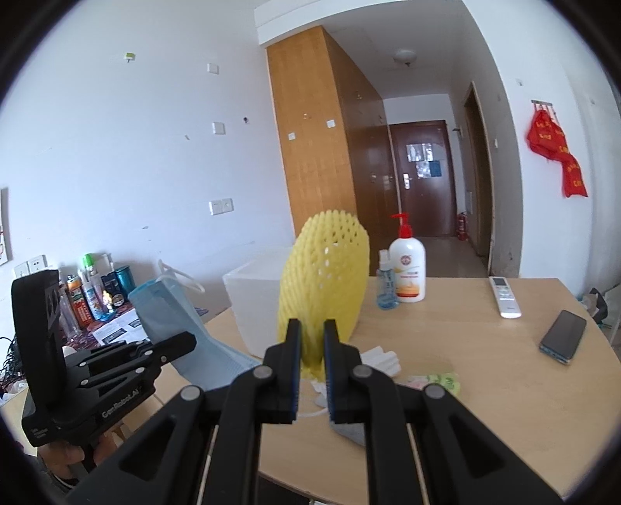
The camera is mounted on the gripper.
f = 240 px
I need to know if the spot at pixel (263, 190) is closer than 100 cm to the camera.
No.

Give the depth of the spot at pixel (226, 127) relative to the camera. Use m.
The spot at pixel (226, 127) appears at a camera distance of 1.333 m.

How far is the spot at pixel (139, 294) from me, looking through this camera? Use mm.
In camera coordinates, the spot at pixel (139, 294) has a depth of 145 mm.

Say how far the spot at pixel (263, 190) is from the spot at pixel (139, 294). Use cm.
The estimated distance from the spot at pixel (139, 294) to the spot at pixel (263, 190) is 168.4 cm.

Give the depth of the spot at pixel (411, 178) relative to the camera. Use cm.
The depth of the spot at pixel (411, 178) is 362.1 cm.

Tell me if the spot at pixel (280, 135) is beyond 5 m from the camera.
No.

